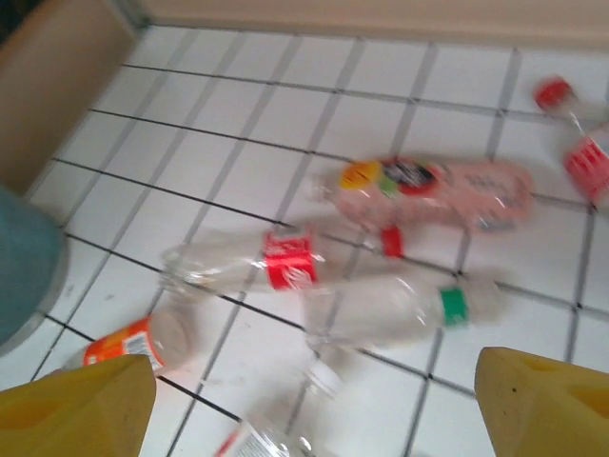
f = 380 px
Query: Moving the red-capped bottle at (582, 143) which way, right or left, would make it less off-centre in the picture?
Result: left
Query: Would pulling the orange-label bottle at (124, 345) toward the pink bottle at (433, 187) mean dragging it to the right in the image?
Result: yes
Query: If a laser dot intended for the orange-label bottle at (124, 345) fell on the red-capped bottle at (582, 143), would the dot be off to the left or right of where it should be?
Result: right
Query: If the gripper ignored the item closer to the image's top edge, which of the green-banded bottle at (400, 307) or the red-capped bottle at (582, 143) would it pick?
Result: the green-banded bottle
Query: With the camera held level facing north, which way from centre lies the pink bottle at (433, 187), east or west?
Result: east
